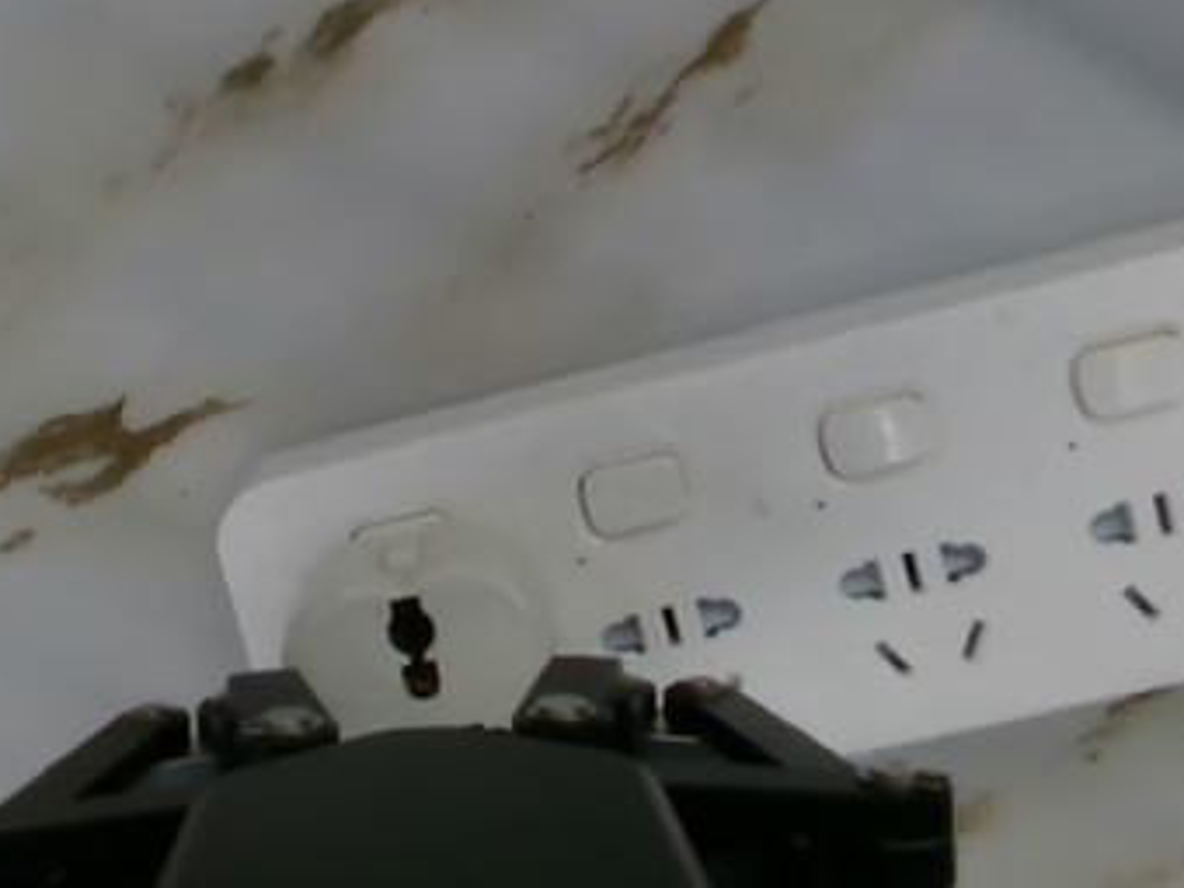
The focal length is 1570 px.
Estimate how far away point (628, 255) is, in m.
0.296
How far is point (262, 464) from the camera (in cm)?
29.8
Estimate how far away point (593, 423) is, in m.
0.274
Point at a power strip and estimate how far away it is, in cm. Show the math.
Position in the image: (1067, 482)
Endpoints: (801, 321), (901, 741)
Span in the image = sqrt((901 - 801)^2 + (741 - 321)^2) = 432 px
Physical span: about 7.6 cm
Distance = focal length * physical span / span in the image = 1570 * 7.6 / 432 = 27.6 cm
